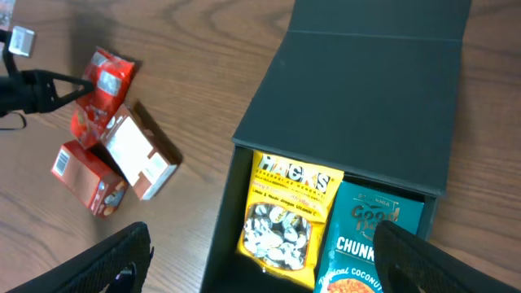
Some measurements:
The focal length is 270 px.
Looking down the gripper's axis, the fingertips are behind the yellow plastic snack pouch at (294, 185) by 19 cm.
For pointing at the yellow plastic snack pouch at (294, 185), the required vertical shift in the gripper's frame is down.
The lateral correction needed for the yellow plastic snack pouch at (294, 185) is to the right.
